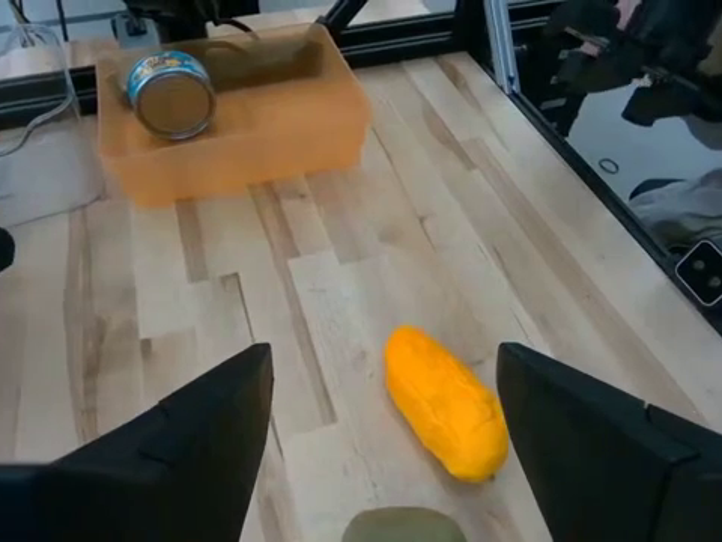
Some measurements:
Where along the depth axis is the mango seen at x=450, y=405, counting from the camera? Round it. 31 cm
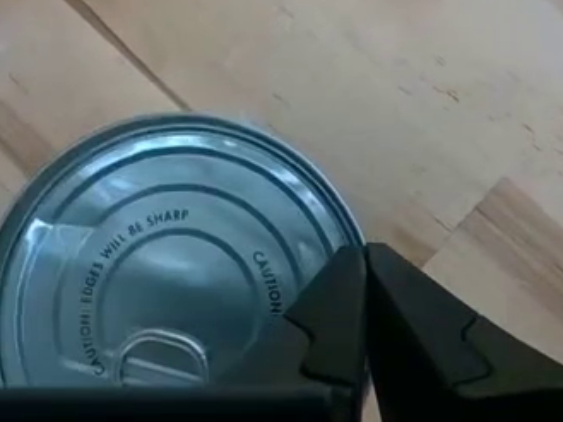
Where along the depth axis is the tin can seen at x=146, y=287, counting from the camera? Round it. 13 cm
